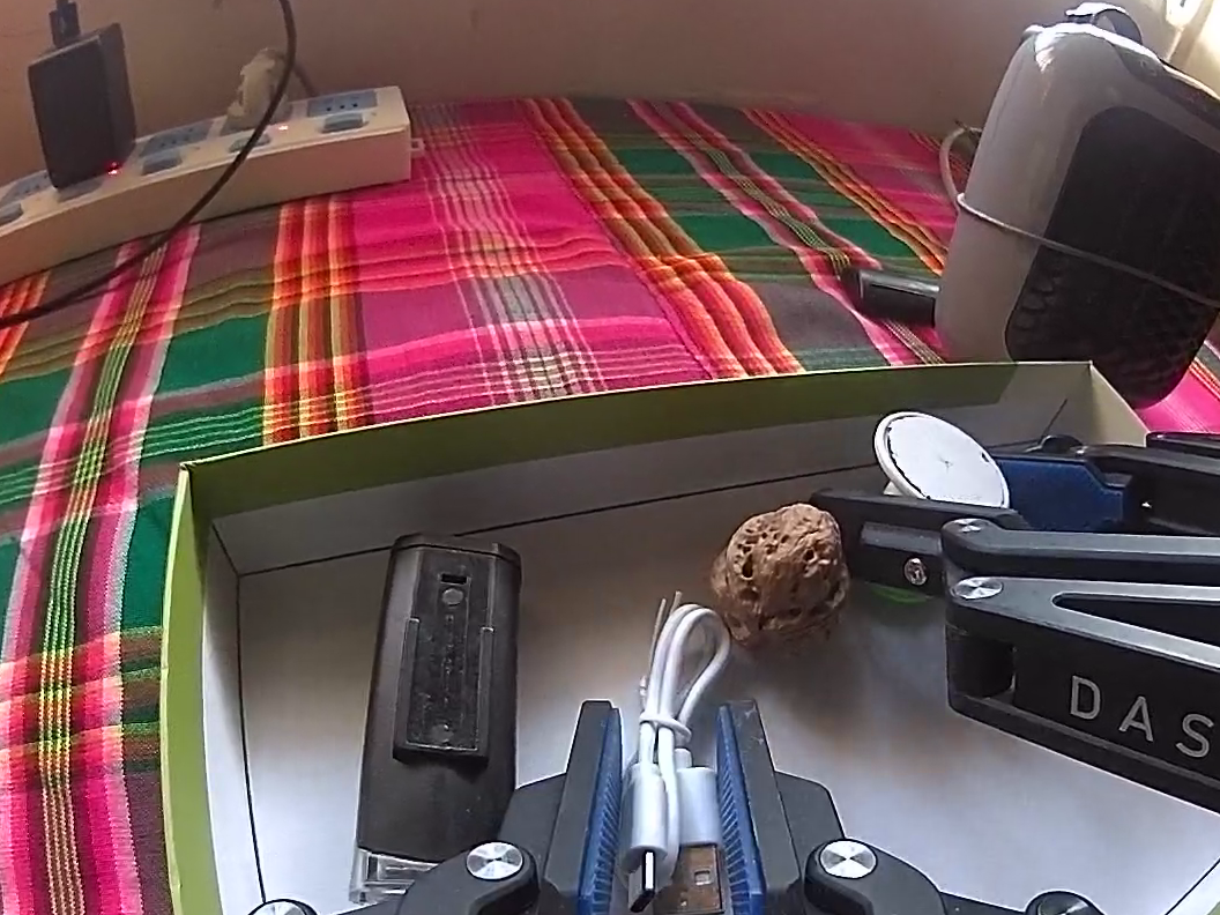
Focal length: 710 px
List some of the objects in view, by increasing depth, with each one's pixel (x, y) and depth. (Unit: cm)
1. black plastic device: [438, 772]; 9.8 cm
2. white USB cable: [671, 830]; 10.8 cm
3. black plastic device: [913, 300]; 24.4 cm

